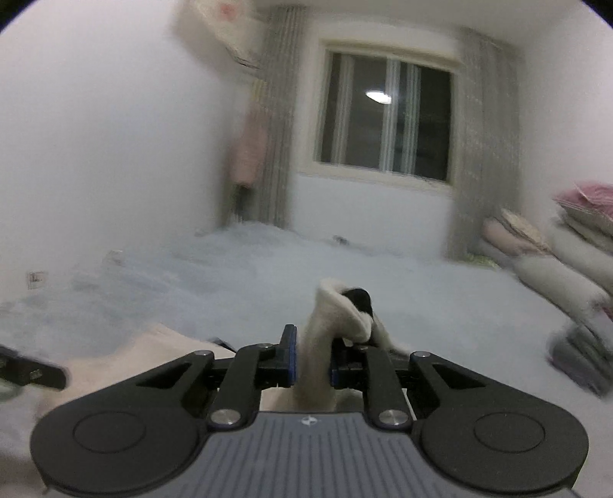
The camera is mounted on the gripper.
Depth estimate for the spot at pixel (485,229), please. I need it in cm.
202.4 centimeters
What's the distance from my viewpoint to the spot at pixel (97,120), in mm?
950 millimeters
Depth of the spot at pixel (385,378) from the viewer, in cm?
7.4 centimeters
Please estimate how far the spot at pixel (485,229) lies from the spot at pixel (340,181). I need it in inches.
52.5 inches
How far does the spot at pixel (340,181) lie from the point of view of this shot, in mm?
2453 millimeters
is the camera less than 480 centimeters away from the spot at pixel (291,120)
yes
